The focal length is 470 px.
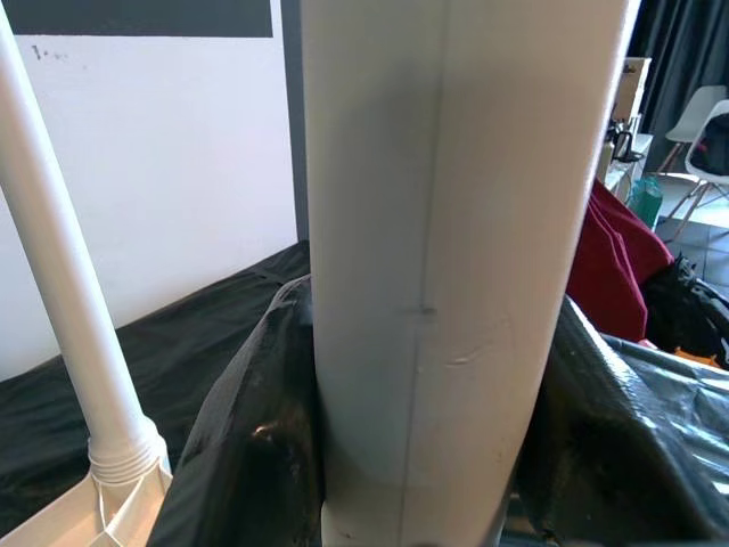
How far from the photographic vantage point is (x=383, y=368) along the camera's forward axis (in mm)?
57

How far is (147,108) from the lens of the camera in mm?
615

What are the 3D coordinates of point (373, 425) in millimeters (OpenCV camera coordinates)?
(0, 20, 61)

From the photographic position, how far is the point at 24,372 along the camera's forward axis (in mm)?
549

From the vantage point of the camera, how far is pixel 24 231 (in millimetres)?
286

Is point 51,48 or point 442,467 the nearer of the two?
point 442,467

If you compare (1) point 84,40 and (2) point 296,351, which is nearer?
(2) point 296,351

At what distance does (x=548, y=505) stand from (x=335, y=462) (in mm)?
30

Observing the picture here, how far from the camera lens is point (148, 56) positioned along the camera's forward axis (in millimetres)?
599

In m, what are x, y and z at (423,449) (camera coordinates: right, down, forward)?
(0.007, 0.023, 0.060)

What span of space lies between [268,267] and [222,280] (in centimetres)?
9.1

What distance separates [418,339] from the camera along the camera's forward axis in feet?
0.181

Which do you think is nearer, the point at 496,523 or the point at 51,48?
the point at 496,523

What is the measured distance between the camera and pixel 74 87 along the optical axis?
534mm

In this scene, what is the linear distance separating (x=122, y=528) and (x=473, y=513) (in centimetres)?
35.1

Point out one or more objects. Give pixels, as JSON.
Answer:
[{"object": "white wall", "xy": [193, 172]}]

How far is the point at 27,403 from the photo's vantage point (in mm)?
517
